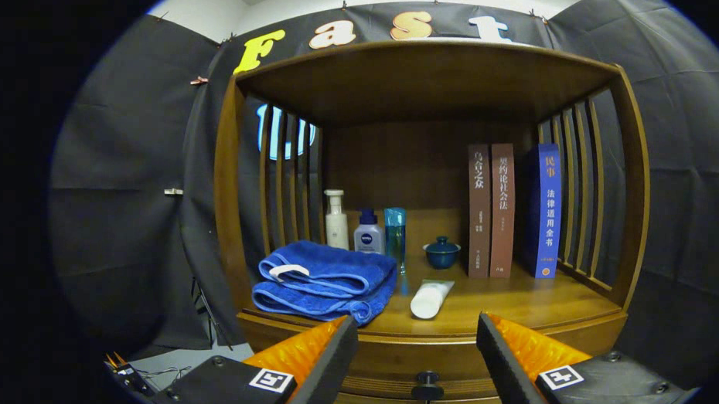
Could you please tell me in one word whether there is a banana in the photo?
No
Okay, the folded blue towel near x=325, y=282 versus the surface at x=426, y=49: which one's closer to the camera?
The surface at x=426, y=49
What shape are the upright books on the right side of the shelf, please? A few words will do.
Tall and rectangular
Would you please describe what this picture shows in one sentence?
A gripper with orange-lined fingers faces a wooden shelf holding a folded blue towel, several bottles, a white tube, a small lidded bowl and some upright books, with dark cloth and colorful letters behind it.
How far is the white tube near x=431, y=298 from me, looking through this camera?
Approximately 26.7cm
